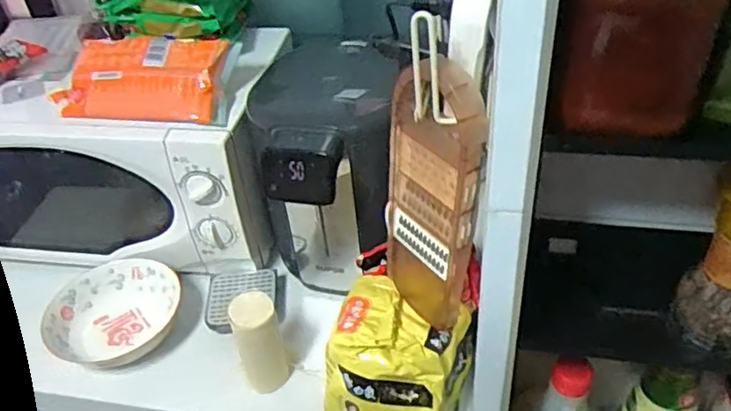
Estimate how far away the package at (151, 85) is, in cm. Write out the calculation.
Edge pixels: (50, 93), (217, 100)
Actual span ≈ 22.6 cm
Span in pixels = √((217 − 50)² + (100 − 93)²) = 167 px
Focal length ≈ 620 px
Distance from the camera = focal length × actual span ÷ span in pixels = 620 × 22.6 ÷ 167 = 83.9 cm
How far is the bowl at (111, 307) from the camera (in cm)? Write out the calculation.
Edge pixels: (43, 313), (176, 313)
Actual span ≈ 18.6 cm
Span in pixels = 176 − 43 = 133 px
Distance from the camera = focal length × actual span ÷ span in pixels = 620 × 18.6 ÷ 133 = 86.7 cm
